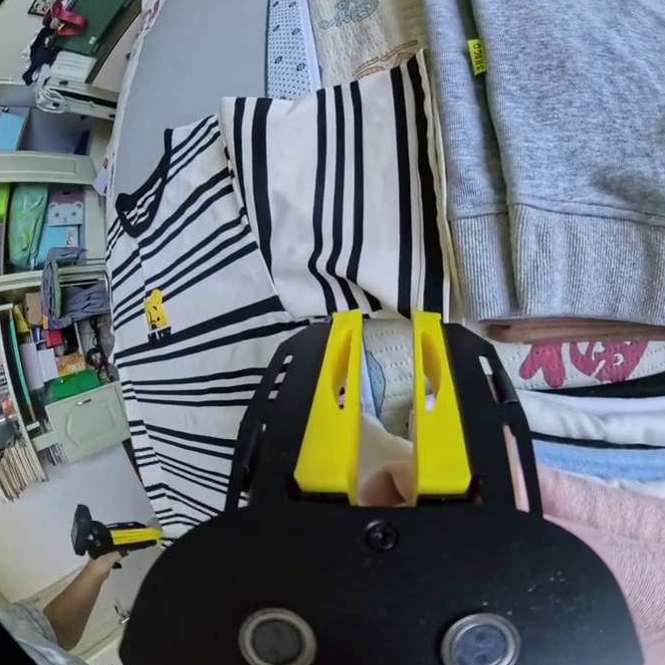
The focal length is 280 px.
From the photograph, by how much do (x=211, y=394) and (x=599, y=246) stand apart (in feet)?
2.194

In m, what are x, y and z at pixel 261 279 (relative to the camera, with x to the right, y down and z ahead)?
(-0.109, -0.079, 0.417)

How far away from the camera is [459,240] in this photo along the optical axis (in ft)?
0.811

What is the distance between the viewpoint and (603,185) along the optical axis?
15.4 cm

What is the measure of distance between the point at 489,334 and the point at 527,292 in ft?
0.269

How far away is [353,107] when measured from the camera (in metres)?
0.308

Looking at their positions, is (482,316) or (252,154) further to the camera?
(252,154)

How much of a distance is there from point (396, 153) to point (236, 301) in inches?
13.00

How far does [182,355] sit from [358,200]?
0.505 m

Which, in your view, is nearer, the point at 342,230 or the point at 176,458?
the point at 342,230

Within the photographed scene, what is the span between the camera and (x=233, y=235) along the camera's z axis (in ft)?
1.422

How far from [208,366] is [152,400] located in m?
0.379

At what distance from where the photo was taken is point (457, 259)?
0.256 metres

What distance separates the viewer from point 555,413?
0.214 metres

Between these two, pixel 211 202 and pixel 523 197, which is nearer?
pixel 523 197

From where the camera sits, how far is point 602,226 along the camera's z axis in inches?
6.58

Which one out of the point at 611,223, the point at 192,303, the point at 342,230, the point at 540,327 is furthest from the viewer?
the point at 192,303

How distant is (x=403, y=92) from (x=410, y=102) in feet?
0.066

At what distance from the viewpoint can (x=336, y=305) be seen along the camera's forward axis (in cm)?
36.5

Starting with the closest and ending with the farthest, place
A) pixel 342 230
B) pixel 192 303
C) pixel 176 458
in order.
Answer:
pixel 342 230, pixel 192 303, pixel 176 458

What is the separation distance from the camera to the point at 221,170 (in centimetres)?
42.9

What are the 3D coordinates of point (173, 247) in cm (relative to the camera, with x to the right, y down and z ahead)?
(-34.3, -17.4, 54.0)

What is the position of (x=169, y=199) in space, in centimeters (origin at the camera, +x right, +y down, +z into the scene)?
(-36.4, -27.8, 52.4)
